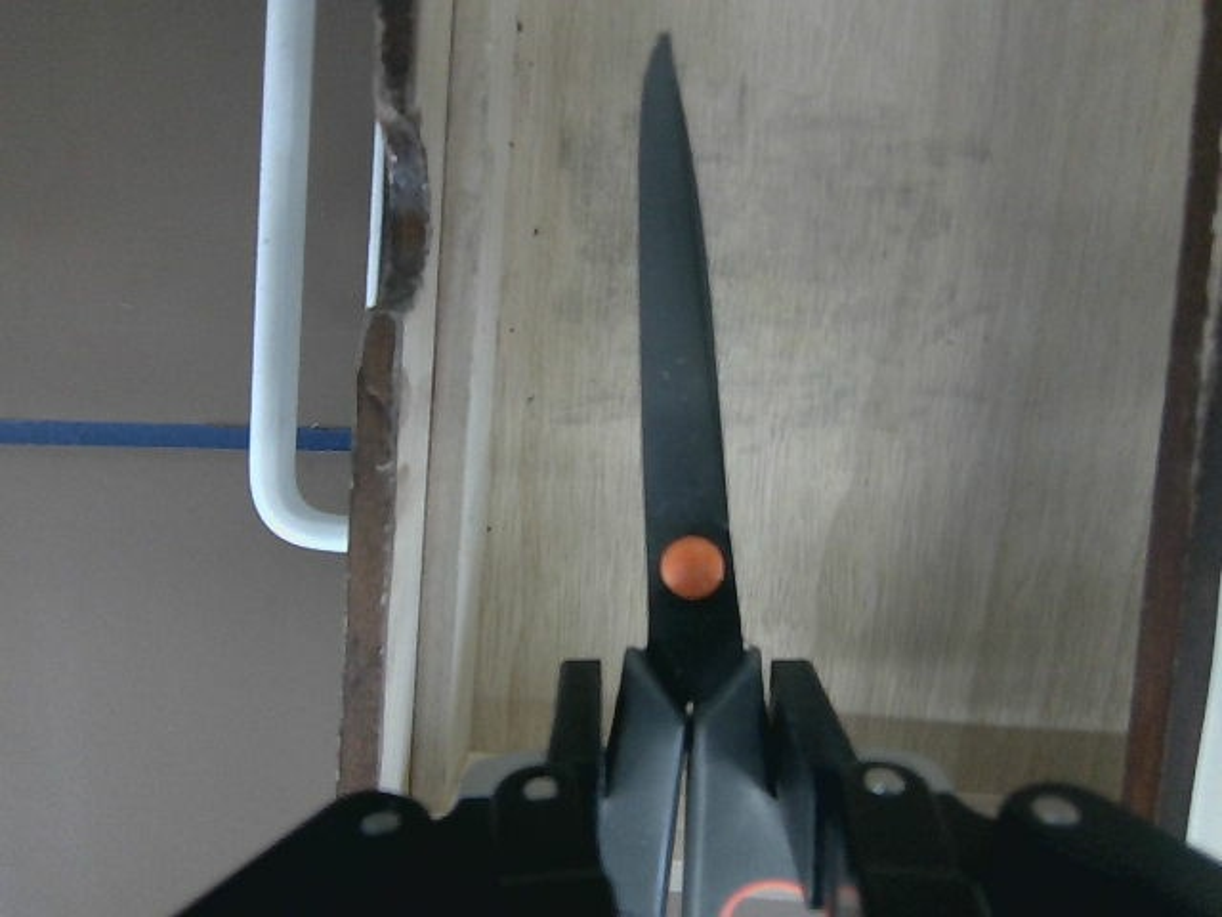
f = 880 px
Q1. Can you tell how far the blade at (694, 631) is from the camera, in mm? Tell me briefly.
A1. The z-distance from the camera to the blade at (694, 631) is 142 mm.

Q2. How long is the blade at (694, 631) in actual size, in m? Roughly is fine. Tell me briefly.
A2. In the real world, the longest dimension of the blade at (694, 631) is about 0.11 m.

